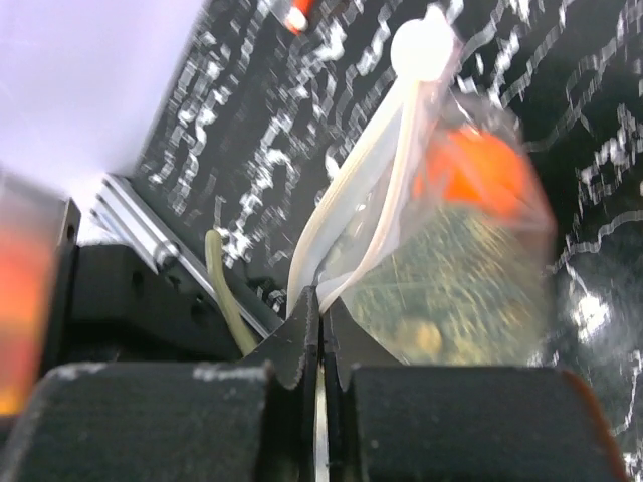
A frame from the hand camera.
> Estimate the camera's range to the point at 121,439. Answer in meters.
0.030 m.
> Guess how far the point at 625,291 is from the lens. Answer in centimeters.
28.8 cm.
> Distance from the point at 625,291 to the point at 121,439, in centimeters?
35.1 cm.
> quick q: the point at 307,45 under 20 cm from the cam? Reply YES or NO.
NO.
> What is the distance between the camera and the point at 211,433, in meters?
0.031 m.
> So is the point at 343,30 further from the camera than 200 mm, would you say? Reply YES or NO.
YES.
